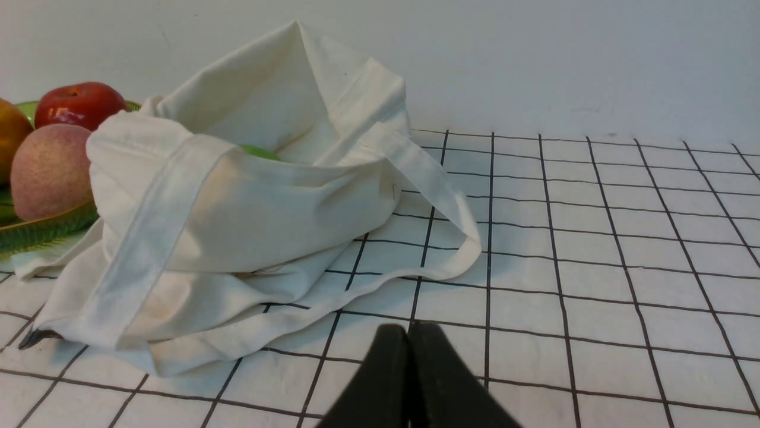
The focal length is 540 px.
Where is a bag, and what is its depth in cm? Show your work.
Pixel: (217, 213)
Edges: (66, 265), (408, 136)
Size in the image = sqrt((408 - 66)**2 + (265 - 136)**2) = 366 px
True size ~ 23.3 cm
Distance = focal length * true size / size in the image = 540 * 23.3 / 366 = 34.4 cm
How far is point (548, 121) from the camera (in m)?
0.583
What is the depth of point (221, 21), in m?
0.541
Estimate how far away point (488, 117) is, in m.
0.585
